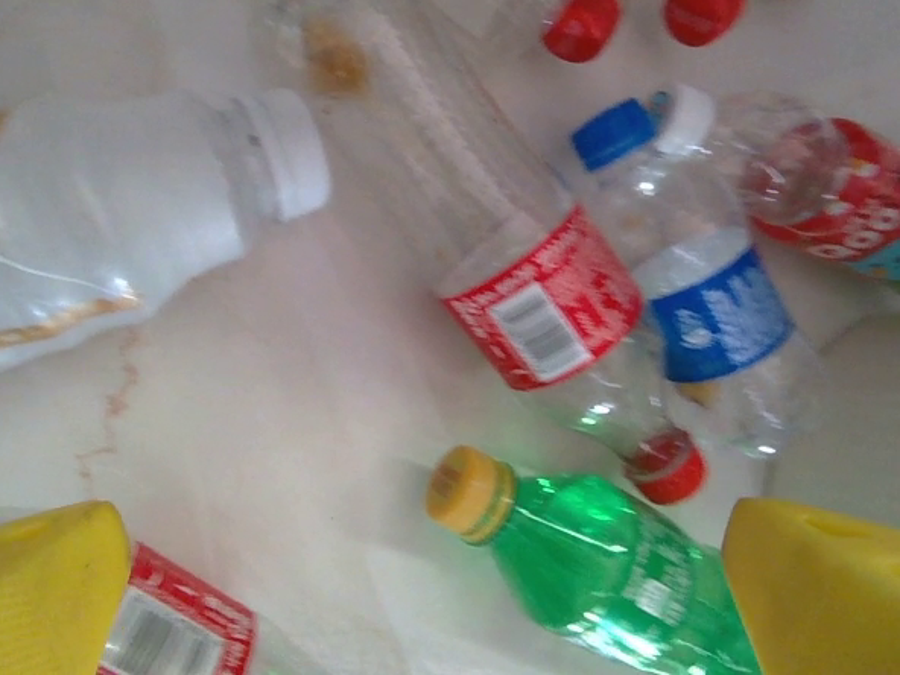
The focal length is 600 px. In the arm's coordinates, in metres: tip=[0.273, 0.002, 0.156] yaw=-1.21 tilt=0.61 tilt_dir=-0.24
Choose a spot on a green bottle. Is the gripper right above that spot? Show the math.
Green bottle: at (604, 561)
Spot straight below the gripper: (287, 419)
Error right in the image ≈ 0.101 m
Error up in the image ≈ -0.049 m
Image right, in the arm's axes = (cos(yaw), sin(yaw)) = (cos(-1.21), sin(-1.21)) = (0.353, -0.936)
Image up, in the arm's axes = (-sin(yaw), cos(yaw)) = (0.936, 0.353)
Move = error right * image right + error up * image up = 0.101 * (0.353, -0.936) + (-0.049) * (0.936, 0.353) = (-0.010, -0.112) m
New position = tip + move = (0.273, 0.002) + (-0.010, -0.112) = (0.263, -0.110) m
Distance to move = sqrt((-0.010)^2 + (-0.112)^2) = 0.112 m
Lined up (within 0.02 m)? 0.112 >= 0.02, so no
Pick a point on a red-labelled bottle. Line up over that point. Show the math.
Red-labelled bottle: at (171, 631)
Spot straight below the gripper: (287, 419)
Error right in the image ≈ -0.039 m
Error up in the image ≈ -0.050 m
Image right, in the arm's axes = (cos(yaw), sin(yaw)) = (cos(-1.21), sin(-1.21)) = (0.353, -0.936)
Image up, in the arm's axes = (-sin(yaw), cos(yaw)) = (0.936, 0.353)
Move = error right * image right + error up * image up = -0.039 * (0.353, -0.936) + (-0.050) * (0.936, 0.353) = (-0.061, 0.019) m
New position = tip + move = (0.273, 0.002) + (-0.061, 0.019) = (0.212, 0.021) m
Distance to move = sqrt((-0.061)^2 + 0.019^2) = 0.064 m
Lined up before moving (within 0.02 m)? 0.064 >= 0.02, so no
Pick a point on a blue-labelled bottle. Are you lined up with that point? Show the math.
Blue-labelled bottle: at (710, 318)
Spot straight below the gripper: (287, 419)
Error right in the image ≈ 0.153 m
Error up in the image ≈ 0.036 m
Image right, in the arm's axes = (cos(yaw), sin(yaw)) = (cos(-1.21), sin(-1.21)) = (0.353, -0.936)
Image up, in the arm's axes = (-sin(yaw), cos(yaw)) = (0.936, 0.353)
Move = error right * image right + error up * image up = 0.153 * (0.353, -0.936) + 0.036 * (0.936, 0.353) = (0.088, -0.131) m
New position = tip + move = (0.273, 0.002) + (0.088, -0.131) = (0.361, -0.129) m
Distance to move = sqrt(0.088^2 + (-0.131)^2) = 0.158 m
Lined up (within 0.02 m)? 0.158 >= 0.02, so no
